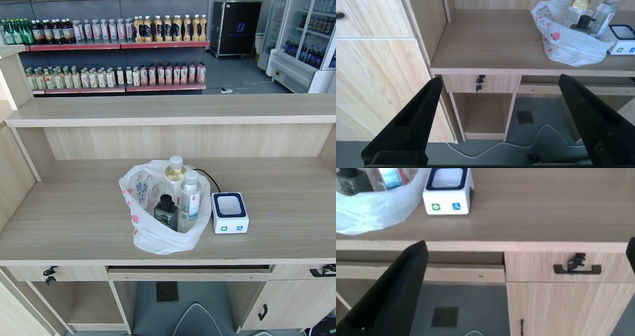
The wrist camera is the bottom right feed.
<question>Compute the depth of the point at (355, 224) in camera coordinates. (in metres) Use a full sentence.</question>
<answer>Relative to the camera, the point at (355, 224) sits at a depth of 0.540 m.</answer>
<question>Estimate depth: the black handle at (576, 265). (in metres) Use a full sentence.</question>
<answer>From the lens, the black handle at (576, 265) is about 0.529 m away.</answer>
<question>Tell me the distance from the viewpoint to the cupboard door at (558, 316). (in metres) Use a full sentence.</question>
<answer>The cupboard door at (558, 316) has a depth from the camera of 0.719 m.</answer>
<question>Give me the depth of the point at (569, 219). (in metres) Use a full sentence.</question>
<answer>The z-distance from the camera to the point at (569, 219) is 0.529 m.</answer>
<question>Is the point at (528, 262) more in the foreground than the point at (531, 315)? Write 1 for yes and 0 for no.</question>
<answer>1</answer>
